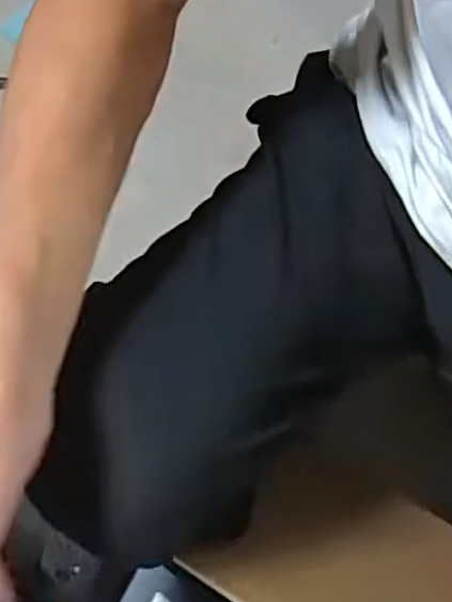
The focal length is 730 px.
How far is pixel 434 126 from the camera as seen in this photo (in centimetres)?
45.7

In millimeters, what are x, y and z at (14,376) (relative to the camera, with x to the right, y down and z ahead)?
(-84, 29, 292)

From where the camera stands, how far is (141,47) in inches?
14.84

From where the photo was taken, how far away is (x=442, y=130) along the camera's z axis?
1.489 ft

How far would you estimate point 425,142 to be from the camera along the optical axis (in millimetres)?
472

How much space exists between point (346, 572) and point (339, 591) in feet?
0.075

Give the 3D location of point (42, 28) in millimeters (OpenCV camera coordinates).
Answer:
(-90, -133, 334)

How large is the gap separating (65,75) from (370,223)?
0.732 ft

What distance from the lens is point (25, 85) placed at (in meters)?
0.329

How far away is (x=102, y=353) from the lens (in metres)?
0.371

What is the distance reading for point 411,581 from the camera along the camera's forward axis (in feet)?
1.812

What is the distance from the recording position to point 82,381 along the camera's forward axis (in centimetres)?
36.7

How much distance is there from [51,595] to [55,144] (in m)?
0.351

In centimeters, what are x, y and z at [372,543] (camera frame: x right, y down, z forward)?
(9.5, 15.9, 55.8)

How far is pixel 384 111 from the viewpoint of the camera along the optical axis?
1.646ft
